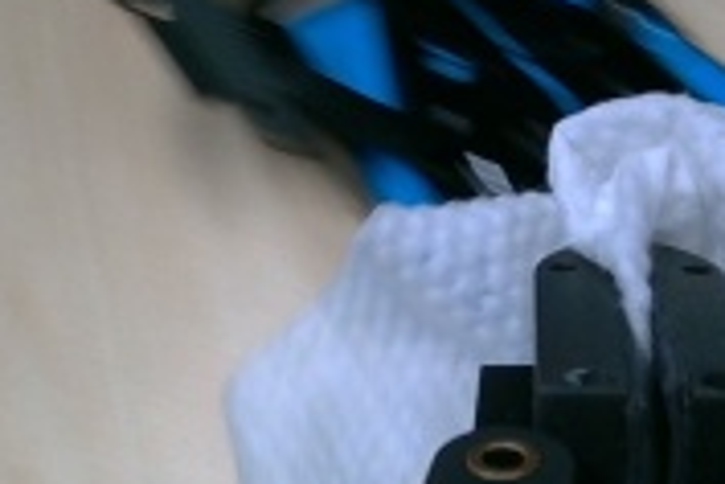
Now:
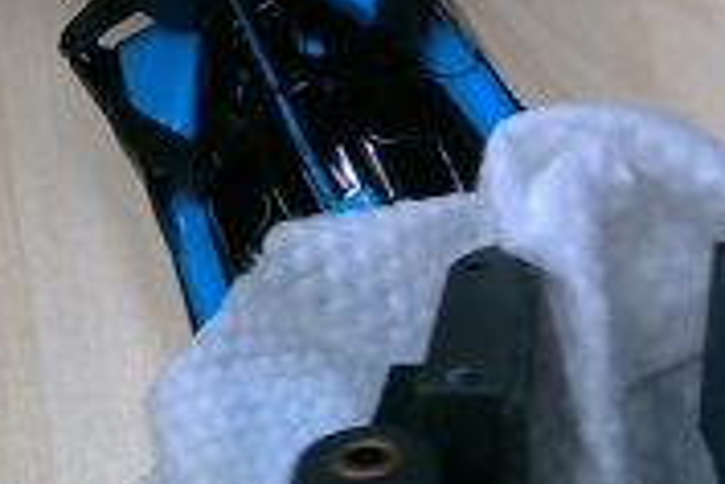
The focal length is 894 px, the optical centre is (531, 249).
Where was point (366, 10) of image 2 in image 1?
moved
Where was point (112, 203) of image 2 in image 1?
[277, 186]
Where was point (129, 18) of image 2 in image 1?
out of view
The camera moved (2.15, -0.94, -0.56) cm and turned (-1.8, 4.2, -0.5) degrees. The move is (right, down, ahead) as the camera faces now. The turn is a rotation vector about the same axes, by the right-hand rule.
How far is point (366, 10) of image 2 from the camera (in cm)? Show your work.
Same point in image 1: it moved, so can't triangulate
Depth by eye ≈ 16.1 cm
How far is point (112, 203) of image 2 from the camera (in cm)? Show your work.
Same point in image 1: (277, 186)
Lens distortion: small
With the camera's turn undone = (277, 186) rotated by (1.8, -4.2, 0.5) degrees = (204, 153)
Shift in x = 204 - 112 = 92 px
Pixels from centre = 204 - 531 = -327 px
Depth = (focal length × move right - pixels from centre × move ahead) / shift = (894 × 2.15 - (-327) × (-0.56)) / 92 = (1922.1 - 183.12) / 92 = 1738.98 / 92 = 18.9 cm
